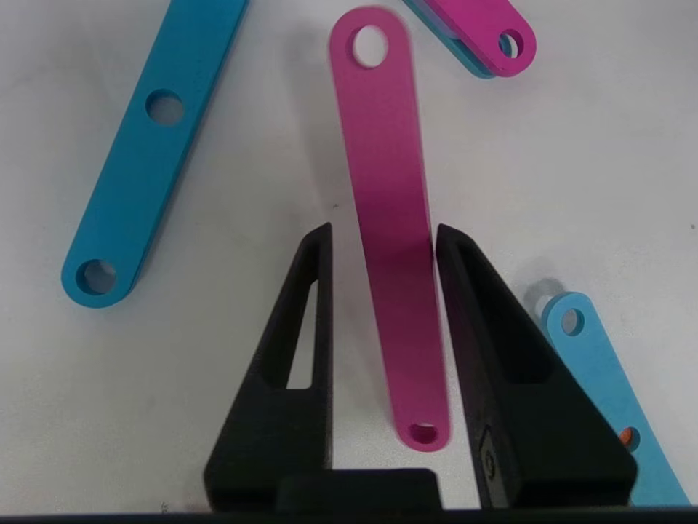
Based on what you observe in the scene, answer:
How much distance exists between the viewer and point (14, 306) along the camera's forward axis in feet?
0.422

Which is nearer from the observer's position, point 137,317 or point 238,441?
point 238,441

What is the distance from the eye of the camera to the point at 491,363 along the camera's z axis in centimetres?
8.2

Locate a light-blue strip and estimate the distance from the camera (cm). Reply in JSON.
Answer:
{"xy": [139, 153], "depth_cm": 12.8}

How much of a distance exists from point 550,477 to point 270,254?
0.101m

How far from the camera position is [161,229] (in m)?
0.137

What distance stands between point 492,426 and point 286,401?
0.112 ft

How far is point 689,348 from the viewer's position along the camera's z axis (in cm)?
18.3

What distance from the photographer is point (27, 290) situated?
5.09 inches

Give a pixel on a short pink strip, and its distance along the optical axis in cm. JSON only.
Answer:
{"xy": [392, 218], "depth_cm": 11.6}

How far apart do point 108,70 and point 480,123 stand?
0.118m

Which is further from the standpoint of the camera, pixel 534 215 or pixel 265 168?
pixel 534 215

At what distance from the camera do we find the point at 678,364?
0.182 meters

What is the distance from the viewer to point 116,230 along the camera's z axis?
0.127 m

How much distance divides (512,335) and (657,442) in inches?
4.76

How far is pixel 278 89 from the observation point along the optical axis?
145mm

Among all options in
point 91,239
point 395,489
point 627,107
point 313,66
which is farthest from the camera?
point 627,107

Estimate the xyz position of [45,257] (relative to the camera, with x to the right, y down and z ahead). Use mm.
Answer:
(-85, -1, 130)

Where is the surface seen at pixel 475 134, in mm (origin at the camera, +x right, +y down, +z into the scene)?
(43, -44, 161)
